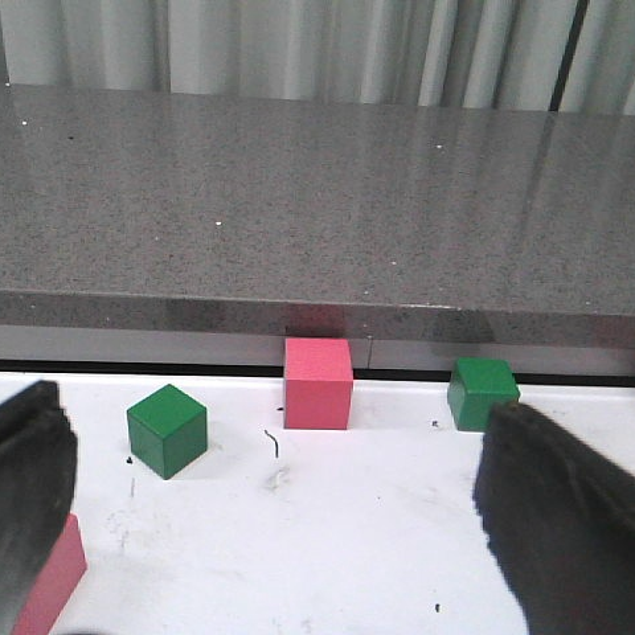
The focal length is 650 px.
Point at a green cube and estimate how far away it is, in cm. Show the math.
Location: (167, 430)
Edges: (133, 454), (202, 405)
Apparent size = sqrt((202 - 133)**2 + (454 - 405)**2) = 85 px
True size ~ 7.4 cm
Distance from the camera = focal length * true size / apparent size = 650 * 7.4 / 85 = 56.6 cm
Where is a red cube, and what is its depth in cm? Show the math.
Location: (316, 384)
Edges: (318, 339), (318, 429)
Apparent size = 429 - 339 = 90 px
True size ~ 8.2 cm
Distance from the camera = focal length * true size / apparent size = 650 * 8.2 / 90 = 59.2 cm
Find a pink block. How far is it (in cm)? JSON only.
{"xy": [50, 582], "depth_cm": 42.0}
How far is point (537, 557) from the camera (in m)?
0.092
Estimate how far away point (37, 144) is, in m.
0.889
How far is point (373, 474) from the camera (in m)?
0.557
